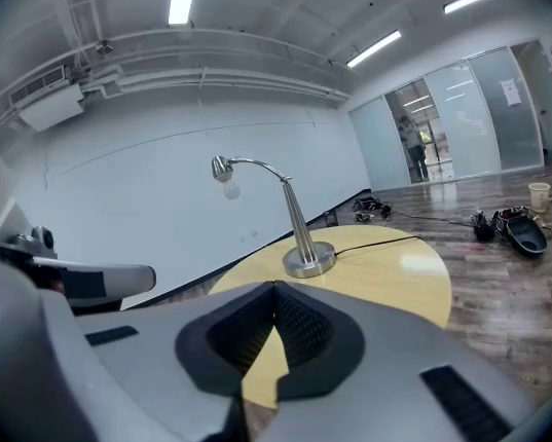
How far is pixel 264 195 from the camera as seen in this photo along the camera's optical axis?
2.60 m

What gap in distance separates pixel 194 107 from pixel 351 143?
13.024 ft

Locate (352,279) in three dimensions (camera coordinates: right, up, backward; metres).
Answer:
(0.162, -0.126, -0.308)

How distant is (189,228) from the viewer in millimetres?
2035

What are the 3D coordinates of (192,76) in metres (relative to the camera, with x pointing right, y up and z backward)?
(-1.179, 2.016, -1.484)

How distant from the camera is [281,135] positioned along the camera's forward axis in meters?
2.75

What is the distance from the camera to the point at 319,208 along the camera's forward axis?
3213 millimetres

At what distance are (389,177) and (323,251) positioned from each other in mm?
4339

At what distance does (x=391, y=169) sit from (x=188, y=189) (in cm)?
450.2

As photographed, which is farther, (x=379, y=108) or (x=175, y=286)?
(x=379, y=108)

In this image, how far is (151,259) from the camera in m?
1.77

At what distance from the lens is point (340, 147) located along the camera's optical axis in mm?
3610

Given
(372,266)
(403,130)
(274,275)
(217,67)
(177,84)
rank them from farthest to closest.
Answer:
(403,130), (217,67), (177,84), (274,275), (372,266)

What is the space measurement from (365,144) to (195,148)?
4.10 meters

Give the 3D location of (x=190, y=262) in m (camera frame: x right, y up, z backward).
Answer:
(-1.215, -0.616, -2.040)

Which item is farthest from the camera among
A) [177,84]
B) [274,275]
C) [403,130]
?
[403,130]

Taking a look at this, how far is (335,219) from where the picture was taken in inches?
100.27

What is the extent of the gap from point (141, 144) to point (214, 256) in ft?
6.50

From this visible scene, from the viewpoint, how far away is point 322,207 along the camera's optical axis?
10.684 feet

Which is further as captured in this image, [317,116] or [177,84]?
[317,116]

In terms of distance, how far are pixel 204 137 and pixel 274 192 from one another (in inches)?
59.00

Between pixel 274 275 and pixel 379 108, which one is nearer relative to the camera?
pixel 274 275

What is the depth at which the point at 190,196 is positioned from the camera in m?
2.03
